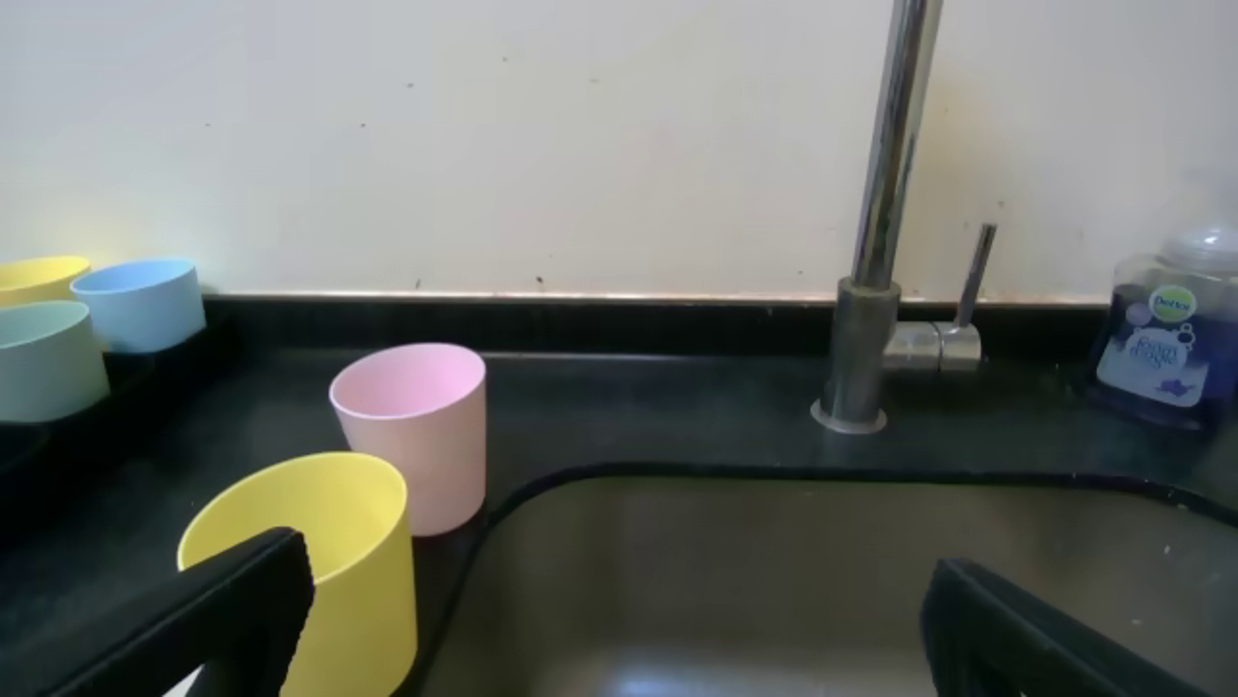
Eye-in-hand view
**I'm about to grab the pink cup at (412, 434). How wide is it (millimetres)? Digits only.**
66

**farther from camera: the pink cup at (412, 434) or the tap?**
tap

**Is the soap bottle or is the yellow cup at (364, 616) the farther one from the camera?**
soap bottle

